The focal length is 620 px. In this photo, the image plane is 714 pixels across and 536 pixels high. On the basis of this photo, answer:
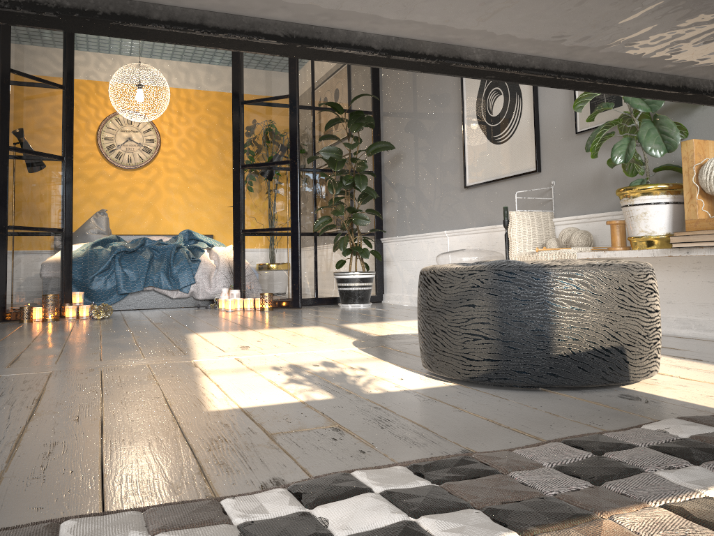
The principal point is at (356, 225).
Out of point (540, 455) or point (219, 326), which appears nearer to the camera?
point (540, 455)

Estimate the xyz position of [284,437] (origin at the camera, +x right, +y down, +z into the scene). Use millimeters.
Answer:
(-148, 430, 1251)

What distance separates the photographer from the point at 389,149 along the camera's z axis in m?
5.08

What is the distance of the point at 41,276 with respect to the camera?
451cm

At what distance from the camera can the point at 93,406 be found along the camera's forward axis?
1.57 meters

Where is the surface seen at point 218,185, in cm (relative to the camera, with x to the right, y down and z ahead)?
(-177, -52, 790)

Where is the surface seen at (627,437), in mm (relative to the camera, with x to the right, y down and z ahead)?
(494, 385, 1124)

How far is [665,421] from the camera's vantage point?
1224 millimetres

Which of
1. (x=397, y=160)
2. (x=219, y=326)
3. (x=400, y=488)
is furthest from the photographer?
(x=397, y=160)

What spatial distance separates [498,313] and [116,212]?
6623mm

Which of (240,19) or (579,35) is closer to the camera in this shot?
(240,19)

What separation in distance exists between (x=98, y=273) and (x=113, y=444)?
4283 millimetres

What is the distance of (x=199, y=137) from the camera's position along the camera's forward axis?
309 inches

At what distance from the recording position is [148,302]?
5436 millimetres

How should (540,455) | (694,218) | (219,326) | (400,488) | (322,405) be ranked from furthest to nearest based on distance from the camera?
(219,326) → (694,218) → (322,405) → (540,455) → (400,488)

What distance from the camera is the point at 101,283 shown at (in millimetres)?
5181

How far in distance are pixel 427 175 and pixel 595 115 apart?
2204 mm

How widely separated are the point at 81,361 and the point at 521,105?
9.41 ft

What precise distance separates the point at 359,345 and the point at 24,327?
7.97ft

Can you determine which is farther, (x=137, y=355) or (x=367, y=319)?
(x=367, y=319)

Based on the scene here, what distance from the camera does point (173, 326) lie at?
377 centimetres

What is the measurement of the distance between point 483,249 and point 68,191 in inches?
125

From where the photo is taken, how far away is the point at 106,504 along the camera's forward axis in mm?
914
